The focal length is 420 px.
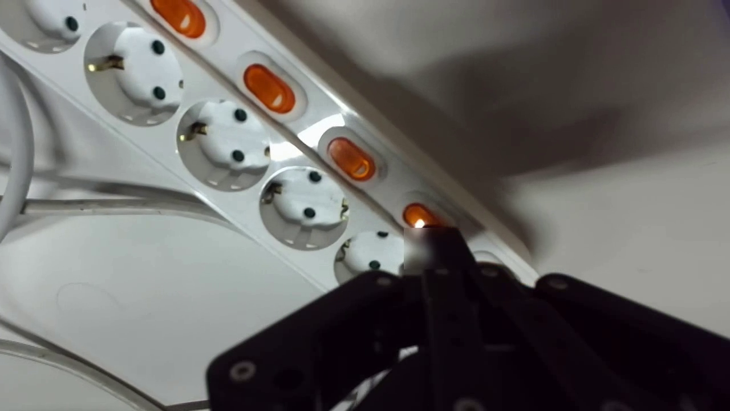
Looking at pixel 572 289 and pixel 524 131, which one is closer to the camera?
pixel 572 289

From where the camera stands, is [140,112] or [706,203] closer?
[140,112]

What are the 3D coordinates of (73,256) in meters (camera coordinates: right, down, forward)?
(-0.174, 0.029, 0.249)

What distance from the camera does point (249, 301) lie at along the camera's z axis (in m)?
0.25

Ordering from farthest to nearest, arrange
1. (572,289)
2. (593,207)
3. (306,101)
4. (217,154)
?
(593,207) > (217,154) > (306,101) > (572,289)

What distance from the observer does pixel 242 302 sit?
25.3 centimetres

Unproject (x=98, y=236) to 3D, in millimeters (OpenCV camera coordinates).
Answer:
(-155, 17, 241)

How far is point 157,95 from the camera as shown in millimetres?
184

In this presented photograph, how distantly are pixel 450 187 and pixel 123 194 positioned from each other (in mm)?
175

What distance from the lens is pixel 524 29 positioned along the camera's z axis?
17.8cm

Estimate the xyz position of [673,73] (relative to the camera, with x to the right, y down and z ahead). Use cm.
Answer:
(13.3, -5.8, 18.2)

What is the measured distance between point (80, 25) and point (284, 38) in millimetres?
85

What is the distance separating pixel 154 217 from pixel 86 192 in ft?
0.13

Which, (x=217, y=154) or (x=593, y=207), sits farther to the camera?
(x=593, y=207)

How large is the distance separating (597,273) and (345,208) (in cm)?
14.4

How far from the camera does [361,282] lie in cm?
12.0

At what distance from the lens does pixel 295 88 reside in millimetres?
161

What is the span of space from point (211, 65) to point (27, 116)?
11.1 centimetres

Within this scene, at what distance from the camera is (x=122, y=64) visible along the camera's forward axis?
17.4 centimetres

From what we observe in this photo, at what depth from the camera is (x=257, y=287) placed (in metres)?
0.25

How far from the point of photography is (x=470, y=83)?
190mm

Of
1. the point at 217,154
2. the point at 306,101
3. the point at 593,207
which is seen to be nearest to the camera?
the point at 306,101

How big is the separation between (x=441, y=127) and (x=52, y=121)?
0.20 metres
